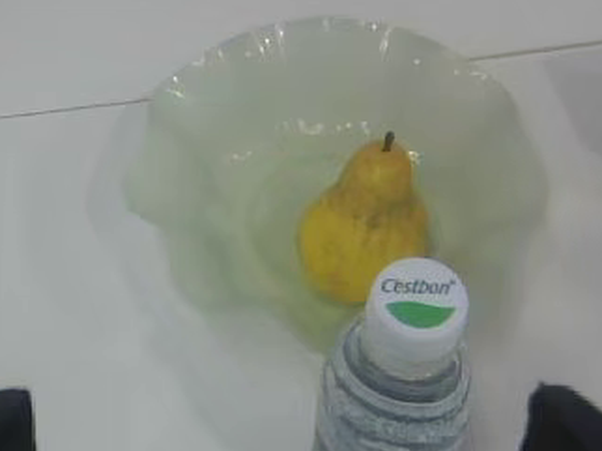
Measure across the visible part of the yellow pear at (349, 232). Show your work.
Actual size ≈ 6.8 cm
Edge pixels: (304, 267), (412, 186)
Apparent size = √((412 - 304)² + (267 - 186)²) = 135 px
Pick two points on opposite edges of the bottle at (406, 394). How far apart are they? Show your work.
Actual size ≈ 5.3 cm
Edge pixels: (322, 385), (467, 402)
Apparent size = √((467 - 322)² + (402 - 385)²) = 146 px
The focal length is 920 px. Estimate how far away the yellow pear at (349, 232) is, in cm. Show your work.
Distance = focal length · actual size / apparent size = 920 · 6.8 / 135 = 46.3 cm
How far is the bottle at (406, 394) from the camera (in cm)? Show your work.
Distance = focal length · actual size / apparent size = 920 · 5.3 / 146 = 33.4 cm
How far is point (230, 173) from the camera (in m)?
0.54
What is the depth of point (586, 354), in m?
0.47
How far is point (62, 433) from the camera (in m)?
0.46
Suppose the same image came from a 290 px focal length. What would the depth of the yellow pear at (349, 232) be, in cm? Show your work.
Distance = focal length · actual size / apparent size = 290 · 6.8 / 135 = 14.6 cm
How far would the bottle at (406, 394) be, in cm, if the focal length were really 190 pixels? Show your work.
Distance = focal length · actual size / apparent size = 190 · 5.3 / 146 = 6.9 cm
